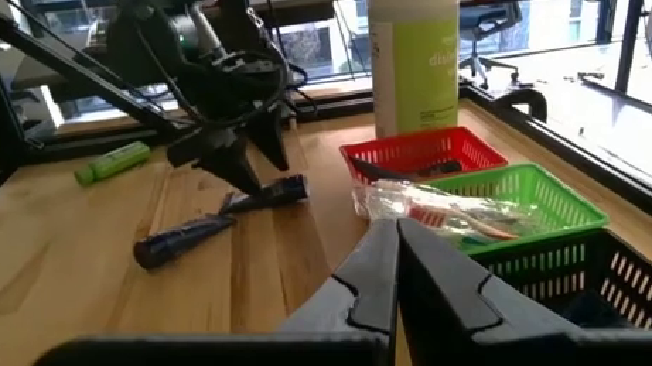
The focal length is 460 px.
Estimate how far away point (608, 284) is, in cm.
33.8
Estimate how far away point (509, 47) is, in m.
3.720
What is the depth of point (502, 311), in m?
0.063
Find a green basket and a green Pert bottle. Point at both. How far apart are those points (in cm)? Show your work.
Green basket: at (521, 184), depth ≈ 44.2 cm
Green Pert bottle: at (130, 154), depth ≈ 63.8 cm
Offset in the image plane ≈ 47.6 cm
Depth offset = 63.8 - 44.2 = 19.6 cm
Straight-line distance = √(offset in the image plane² + depth offset²) = √(47.6² + 19.6²) = 51.5 cm
